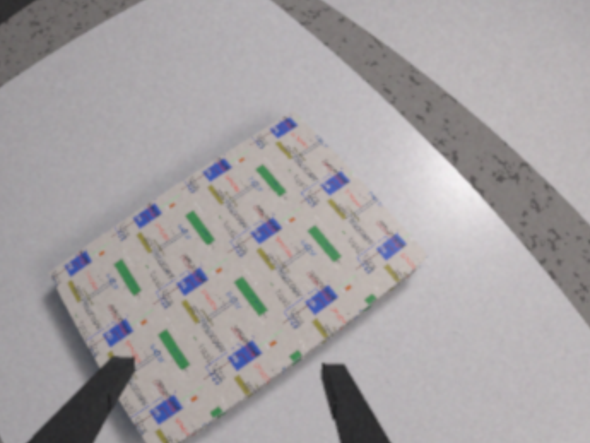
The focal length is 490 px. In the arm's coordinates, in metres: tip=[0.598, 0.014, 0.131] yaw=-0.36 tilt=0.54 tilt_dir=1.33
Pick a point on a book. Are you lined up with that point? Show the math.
Book: pixel (233, 277)
Going straight down, the gripper lands at: (257, 397)
Gap right in the picture ≈ -0.017 m
Gap up in the picture ≈ 0.079 m
Picture right, in the arm's axes = (cos(yaw), sin(yaw)) = (cos(-0.36), sin(-0.36)) = (0.936, -0.352)
Picture up, in the arm's axes = (-sin(yaw), cos(yaw)) = (0.352, 0.936)
Move = gap right * picture right + gap up * picture up = -0.017 * (0.936, -0.352) + 0.079 * (0.352, 0.936) = (0.012, 0.080) m
New position = tip + move = (0.598, 0.014) + (0.012, 0.080) = (0.610, 0.094) m
Distance to move = sqrt(0.012^2 + 0.080^2) = 0.081 m
Lined up (within 0.02 m)? 0.081 >= 0.02, so no
